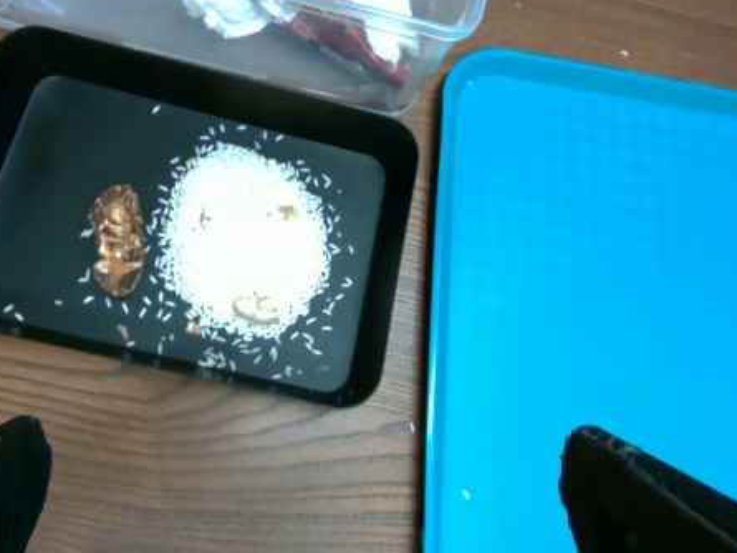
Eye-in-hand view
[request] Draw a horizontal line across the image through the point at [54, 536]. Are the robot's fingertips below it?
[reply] no
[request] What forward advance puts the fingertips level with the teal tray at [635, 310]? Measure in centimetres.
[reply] ~25.2 cm
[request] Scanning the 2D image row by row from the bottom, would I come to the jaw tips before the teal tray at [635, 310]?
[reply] yes
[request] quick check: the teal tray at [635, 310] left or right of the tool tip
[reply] right
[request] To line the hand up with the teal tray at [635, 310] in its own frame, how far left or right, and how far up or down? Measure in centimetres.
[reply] right by 23.1 cm, then down by 12.9 cm
